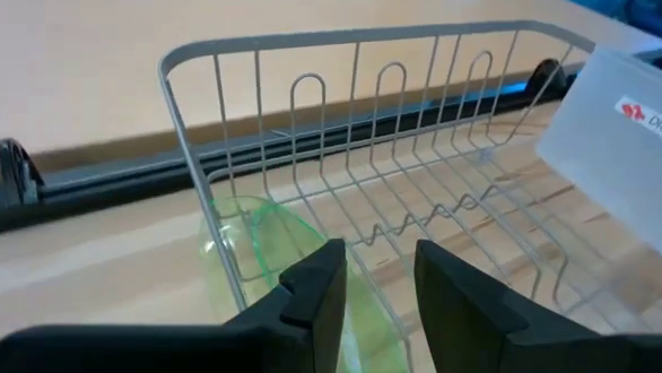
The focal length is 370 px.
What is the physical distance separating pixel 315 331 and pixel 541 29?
409 millimetres

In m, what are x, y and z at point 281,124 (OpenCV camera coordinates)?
(-0.059, -0.074, 0.444)

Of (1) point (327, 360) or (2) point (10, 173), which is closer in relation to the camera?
(1) point (327, 360)

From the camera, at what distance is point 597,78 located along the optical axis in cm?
29.3

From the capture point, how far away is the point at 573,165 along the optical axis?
324 millimetres

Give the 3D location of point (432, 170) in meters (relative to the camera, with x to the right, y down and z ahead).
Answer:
(0.108, -0.017, 0.391)

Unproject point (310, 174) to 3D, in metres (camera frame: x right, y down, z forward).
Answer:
(-0.020, -0.011, 0.358)

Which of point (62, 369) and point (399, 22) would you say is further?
point (399, 22)

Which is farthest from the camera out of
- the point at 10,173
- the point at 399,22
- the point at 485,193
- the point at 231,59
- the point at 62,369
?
the point at 399,22

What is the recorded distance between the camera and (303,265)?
86mm

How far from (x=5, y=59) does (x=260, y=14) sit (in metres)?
0.377

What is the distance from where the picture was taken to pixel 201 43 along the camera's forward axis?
22.5cm

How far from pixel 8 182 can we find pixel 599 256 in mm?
501

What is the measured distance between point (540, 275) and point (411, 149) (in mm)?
181

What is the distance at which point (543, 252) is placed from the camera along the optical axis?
0.327 metres

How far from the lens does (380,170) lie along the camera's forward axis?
378mm

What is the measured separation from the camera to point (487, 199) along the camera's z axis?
0.370 meters

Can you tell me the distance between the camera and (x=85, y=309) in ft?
0.791

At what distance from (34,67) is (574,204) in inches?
25.34

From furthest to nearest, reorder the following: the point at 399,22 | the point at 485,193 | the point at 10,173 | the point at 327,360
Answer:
1. the point at 399,22
2. the point at 485,193
3. the point at 10,173
4. the point at 327,360

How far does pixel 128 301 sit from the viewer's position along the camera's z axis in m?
0.249

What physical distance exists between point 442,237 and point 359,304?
0.351 ft

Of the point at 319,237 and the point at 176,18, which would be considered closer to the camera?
the point at 319,237
